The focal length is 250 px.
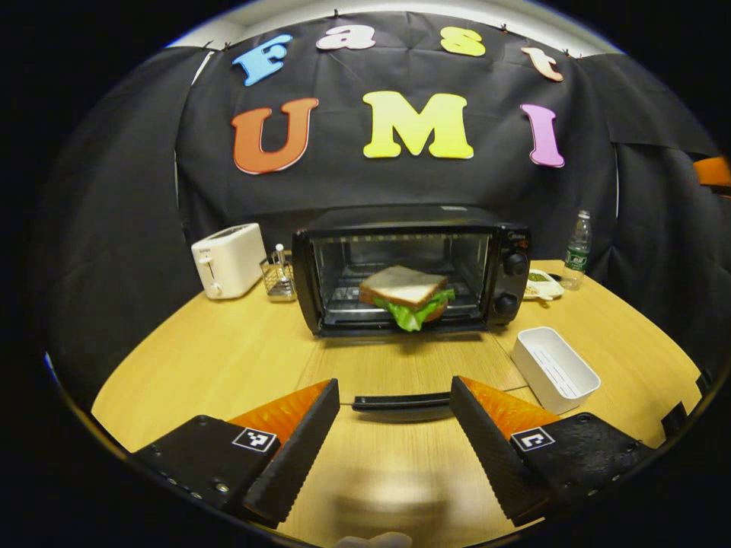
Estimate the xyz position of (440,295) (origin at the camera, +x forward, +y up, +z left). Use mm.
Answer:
(328, -35, -105)

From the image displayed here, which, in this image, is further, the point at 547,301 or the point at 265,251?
the point at 265,251

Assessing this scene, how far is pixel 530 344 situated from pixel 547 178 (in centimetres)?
65.7

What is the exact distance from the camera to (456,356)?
0.295 meters

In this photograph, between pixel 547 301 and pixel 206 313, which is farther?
pixel 206 313

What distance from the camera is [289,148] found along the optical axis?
1.982ft

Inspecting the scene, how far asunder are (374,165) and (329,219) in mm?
365

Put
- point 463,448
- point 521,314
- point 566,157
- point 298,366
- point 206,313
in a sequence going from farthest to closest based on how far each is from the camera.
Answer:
point 566,157 → point 206,313 → point 521,314 → point 298,366 → point 463,448

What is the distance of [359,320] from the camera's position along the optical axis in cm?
35.1

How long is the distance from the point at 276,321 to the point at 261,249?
0.299 meters

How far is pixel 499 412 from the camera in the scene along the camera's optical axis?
84 mm

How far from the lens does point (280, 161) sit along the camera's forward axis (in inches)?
24.44

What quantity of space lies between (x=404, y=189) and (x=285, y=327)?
0.503 meters

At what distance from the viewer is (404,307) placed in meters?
0.317

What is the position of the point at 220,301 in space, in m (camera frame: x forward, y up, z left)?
(0.496, -0.068, 0.345)

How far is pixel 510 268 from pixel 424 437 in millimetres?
254

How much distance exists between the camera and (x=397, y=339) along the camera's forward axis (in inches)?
13.60

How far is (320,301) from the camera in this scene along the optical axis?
1.145 feet

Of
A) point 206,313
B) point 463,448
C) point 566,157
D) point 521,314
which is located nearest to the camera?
point 463,448

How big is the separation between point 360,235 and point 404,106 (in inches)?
22.87

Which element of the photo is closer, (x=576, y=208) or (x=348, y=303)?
(x=348, y=303)

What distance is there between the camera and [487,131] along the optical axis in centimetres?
54.9

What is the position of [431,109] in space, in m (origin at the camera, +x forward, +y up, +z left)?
(0.543, 0.556, -0.172)
